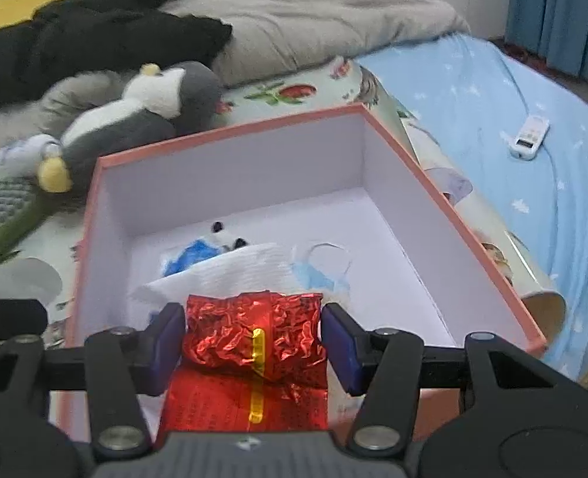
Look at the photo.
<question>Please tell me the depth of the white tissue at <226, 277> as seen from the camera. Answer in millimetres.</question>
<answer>353 mm.</answer>
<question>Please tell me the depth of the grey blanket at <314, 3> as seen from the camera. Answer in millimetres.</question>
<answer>941 mm.</answer>
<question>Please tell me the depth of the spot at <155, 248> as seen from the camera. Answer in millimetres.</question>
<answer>503 mm.</answer>
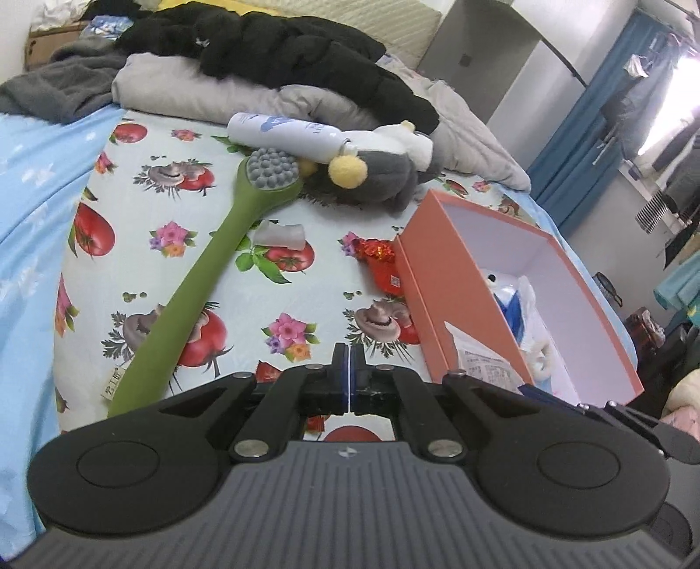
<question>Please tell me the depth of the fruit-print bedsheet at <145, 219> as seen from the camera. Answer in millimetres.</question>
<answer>340 mm.</answer>
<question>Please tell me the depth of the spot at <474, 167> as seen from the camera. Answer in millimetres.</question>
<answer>881 mm.</answer>
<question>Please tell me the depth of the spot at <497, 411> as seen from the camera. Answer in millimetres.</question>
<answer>79 mm.</answer>
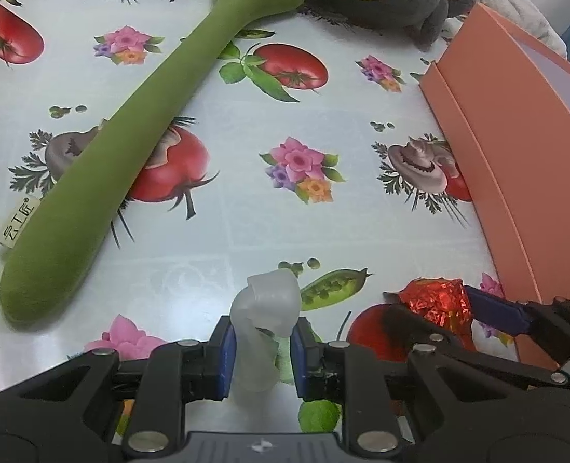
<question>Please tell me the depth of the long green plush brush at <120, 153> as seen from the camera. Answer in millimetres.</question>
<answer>197 mm.</answer>
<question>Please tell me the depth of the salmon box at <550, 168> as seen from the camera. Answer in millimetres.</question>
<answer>232 mm.</answer>
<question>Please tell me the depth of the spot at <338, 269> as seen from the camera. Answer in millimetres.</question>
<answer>231 mm.</answer>
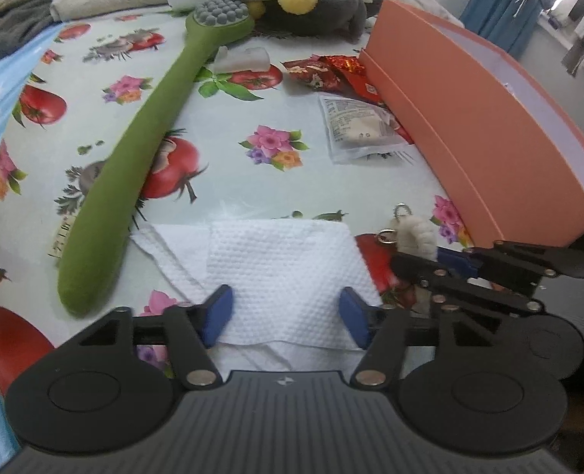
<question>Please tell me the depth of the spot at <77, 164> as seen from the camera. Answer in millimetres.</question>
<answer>185 mm.</answer>
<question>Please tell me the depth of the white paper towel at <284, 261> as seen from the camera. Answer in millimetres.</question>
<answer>175 mm.</answer>
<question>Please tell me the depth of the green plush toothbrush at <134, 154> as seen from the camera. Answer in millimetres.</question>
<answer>179 mm.</answer>
